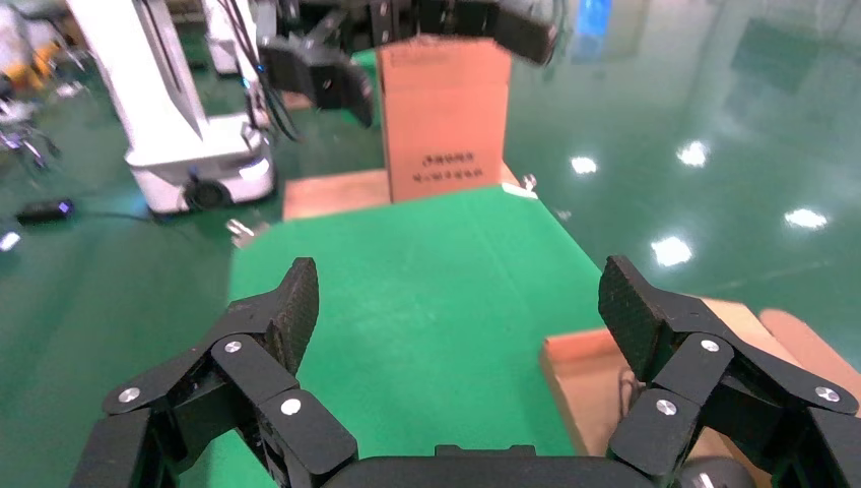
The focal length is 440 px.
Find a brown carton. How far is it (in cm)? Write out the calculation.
Pixel: (444, 120)
Opposite edges: (385, 122), (506, 111)
Size in pixels = √((506 − 385)² + (122 − 111)²) = 121 px
Actual size ≈ 39.5 cm
Distance from the camera = focal length × actual size ÷ size in pixels = 440 × 39.5 ÷ 121 = 143.6 cm
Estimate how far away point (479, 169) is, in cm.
157.3
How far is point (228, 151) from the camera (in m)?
1.94
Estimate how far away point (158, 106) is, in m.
1.82
